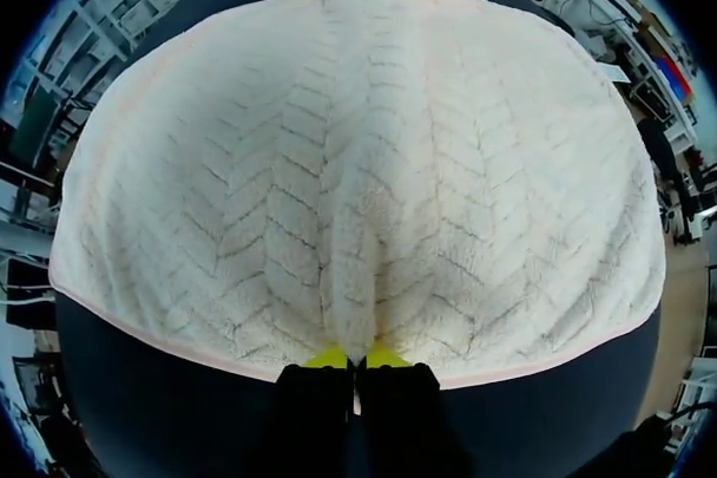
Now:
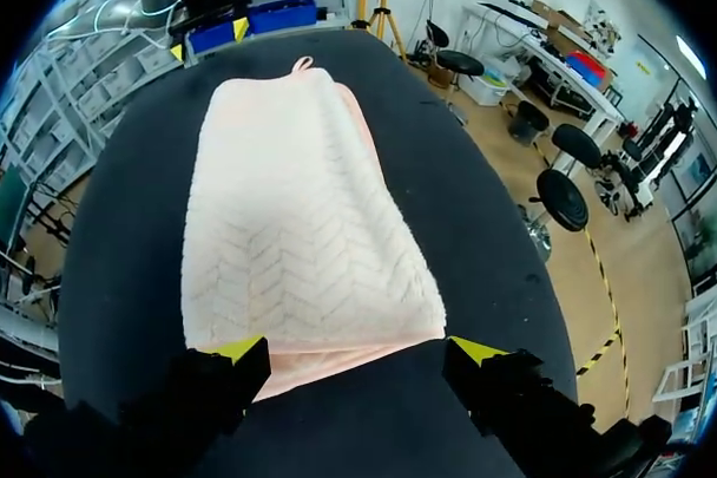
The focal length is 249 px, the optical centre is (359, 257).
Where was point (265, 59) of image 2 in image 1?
out of view
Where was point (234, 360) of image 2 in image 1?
on the gripper
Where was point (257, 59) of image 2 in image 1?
out of view
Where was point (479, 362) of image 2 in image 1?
on the gripper
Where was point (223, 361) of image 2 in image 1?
on the gripper
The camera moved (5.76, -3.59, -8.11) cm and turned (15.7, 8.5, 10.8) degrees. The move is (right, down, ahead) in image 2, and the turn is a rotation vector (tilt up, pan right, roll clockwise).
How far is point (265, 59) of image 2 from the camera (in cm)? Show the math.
Same point in image 1: out of view, so can't triangulate
Estimated depth ≈ 37.8 cm
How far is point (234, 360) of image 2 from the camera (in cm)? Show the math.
Same point in image 1: it moves with the camera, so can't triangulate
Estimated depth ≈ 7.6 cm
